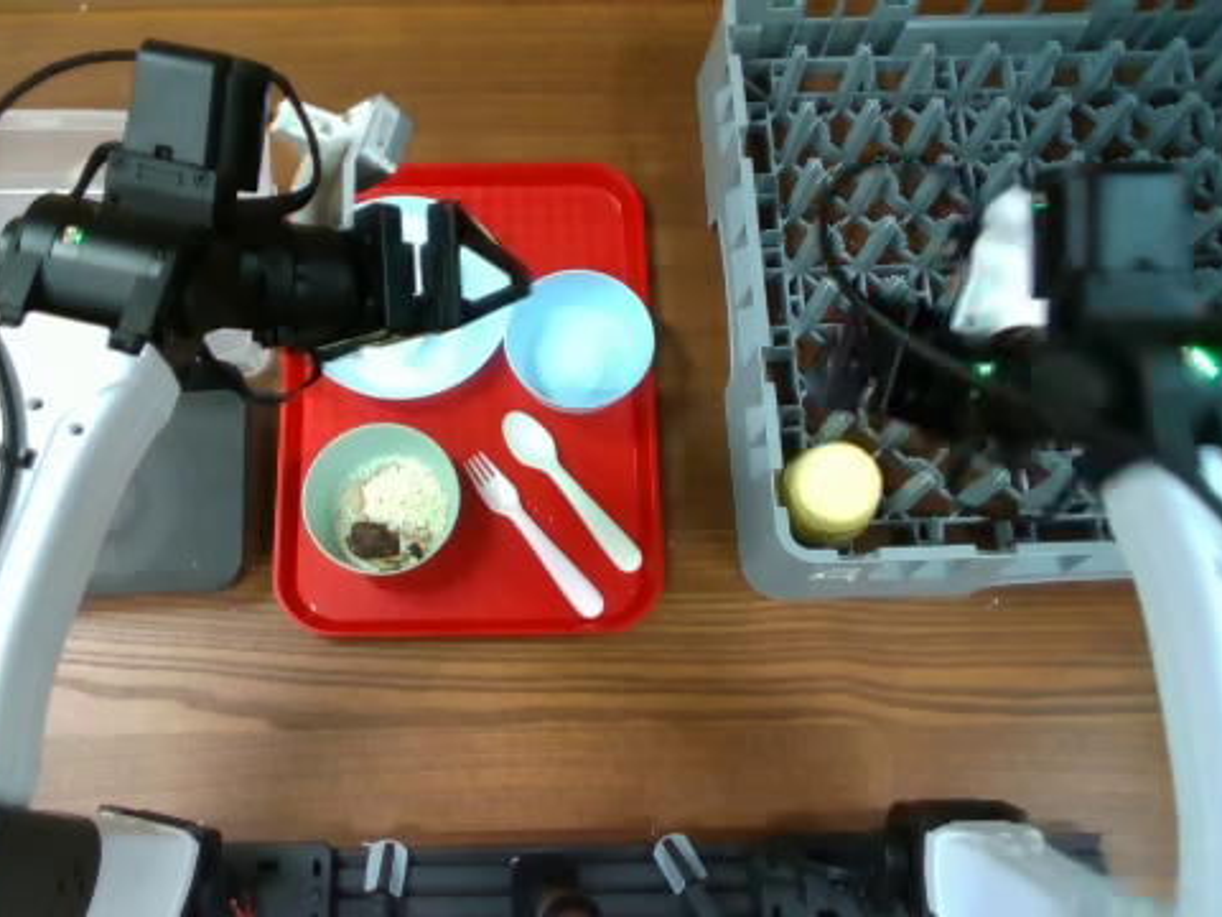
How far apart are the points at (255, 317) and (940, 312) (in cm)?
35.3
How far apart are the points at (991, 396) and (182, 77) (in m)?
0.41
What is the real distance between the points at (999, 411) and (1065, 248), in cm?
8.5
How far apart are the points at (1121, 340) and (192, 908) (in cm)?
57.4
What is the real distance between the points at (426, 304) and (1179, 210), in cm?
34.0
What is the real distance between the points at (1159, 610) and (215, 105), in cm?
43.8
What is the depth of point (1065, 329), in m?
0.55
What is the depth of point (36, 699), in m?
0.43
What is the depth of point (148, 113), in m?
0.50
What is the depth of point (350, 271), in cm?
58.6
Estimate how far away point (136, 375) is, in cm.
44.8
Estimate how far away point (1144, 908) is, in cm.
52.1
